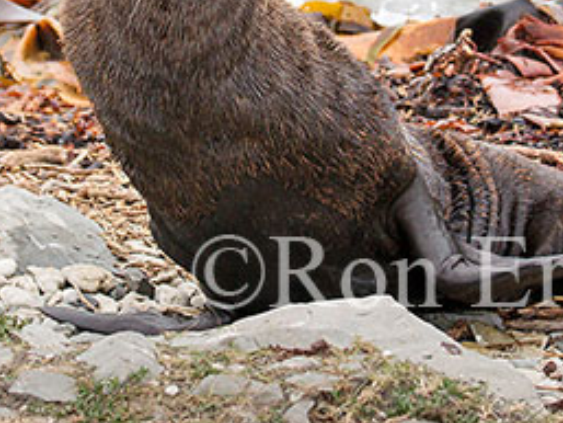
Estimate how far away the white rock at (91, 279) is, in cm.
957.8
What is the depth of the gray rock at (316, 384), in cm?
641.8
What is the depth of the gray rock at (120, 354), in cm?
672.9
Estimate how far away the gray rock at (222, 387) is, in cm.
641.0
